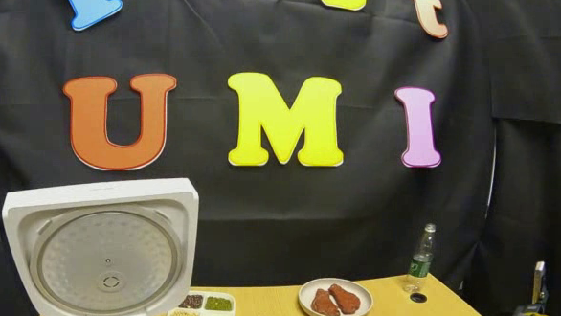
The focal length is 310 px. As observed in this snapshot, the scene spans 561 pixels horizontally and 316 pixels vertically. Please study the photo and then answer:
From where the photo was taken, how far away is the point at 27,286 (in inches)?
9.10

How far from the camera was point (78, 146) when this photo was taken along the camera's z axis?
0.668 m

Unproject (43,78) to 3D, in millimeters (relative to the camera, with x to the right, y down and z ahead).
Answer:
(-612, -278, 620)

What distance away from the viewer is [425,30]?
930 mm

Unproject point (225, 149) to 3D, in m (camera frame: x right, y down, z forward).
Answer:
(-0.144, -0.025, 0.802)

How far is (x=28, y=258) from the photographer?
23.2 cm

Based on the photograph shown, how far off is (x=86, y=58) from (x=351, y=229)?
3.094ft

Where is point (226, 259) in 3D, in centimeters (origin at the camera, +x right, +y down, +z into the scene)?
(-14.1, 31.7, 79.4)

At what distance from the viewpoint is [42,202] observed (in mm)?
228

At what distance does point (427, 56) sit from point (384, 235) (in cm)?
70.3

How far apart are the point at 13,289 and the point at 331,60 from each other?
1251 millimetres

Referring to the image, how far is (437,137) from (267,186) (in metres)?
0.608

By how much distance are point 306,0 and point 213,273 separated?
0.958 meters

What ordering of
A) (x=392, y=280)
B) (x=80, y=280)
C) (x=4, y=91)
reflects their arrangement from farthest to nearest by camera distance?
1. (x=392, y=280)
2. (x=4, y=91)
3. (x=80, y=280)

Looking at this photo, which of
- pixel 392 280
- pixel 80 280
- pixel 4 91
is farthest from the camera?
pixel 392 280

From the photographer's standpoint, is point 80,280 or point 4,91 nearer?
point 80,280

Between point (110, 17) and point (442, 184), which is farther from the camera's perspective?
point (442, 184)

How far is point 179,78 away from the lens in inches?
29.73

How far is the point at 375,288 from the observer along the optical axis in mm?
752

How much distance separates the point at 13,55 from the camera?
0.572 m

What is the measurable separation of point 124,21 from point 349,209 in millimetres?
883

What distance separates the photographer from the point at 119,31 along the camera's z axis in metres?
0.688

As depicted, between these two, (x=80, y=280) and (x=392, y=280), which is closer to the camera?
(x=80, y=280)
